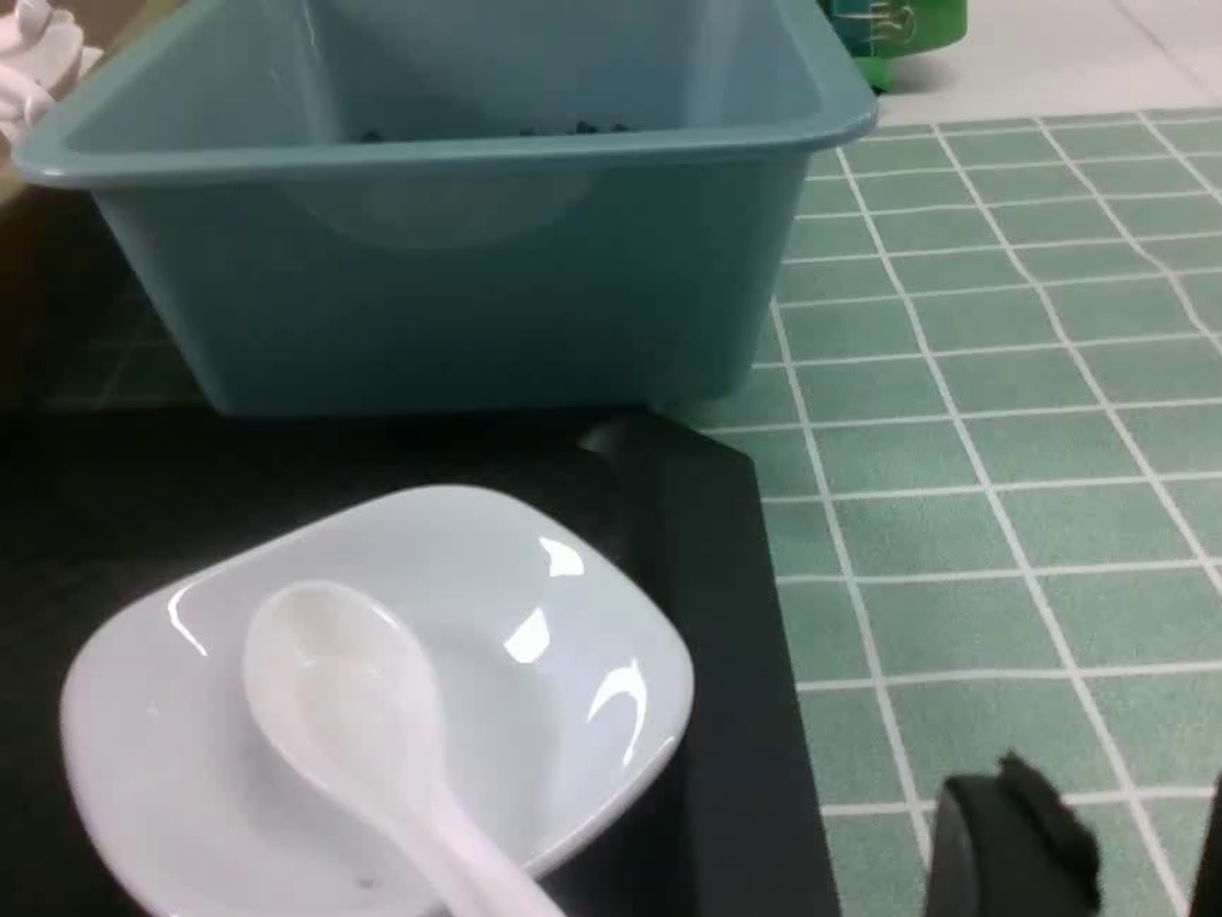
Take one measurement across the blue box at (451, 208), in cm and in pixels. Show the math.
Actual size ≈ 18.7 cm
Edge pixels: (99, 208), (797, 208)
Size in pixels = 797 - 99 = 698 px
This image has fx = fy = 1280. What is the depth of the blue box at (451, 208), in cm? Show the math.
Distance from the camera = focal length × actual size / size in pixels = 1280 × 18.7 / 698 = 34.3 cm
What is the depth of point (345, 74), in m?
0.589
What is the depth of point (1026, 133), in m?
0.621
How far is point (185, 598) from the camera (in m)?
0.311
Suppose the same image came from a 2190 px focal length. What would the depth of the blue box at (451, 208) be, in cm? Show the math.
Distance from the camera = focal length × actual size / size in pixels = 2190 × 18.7 / 698 = 58.7 cm
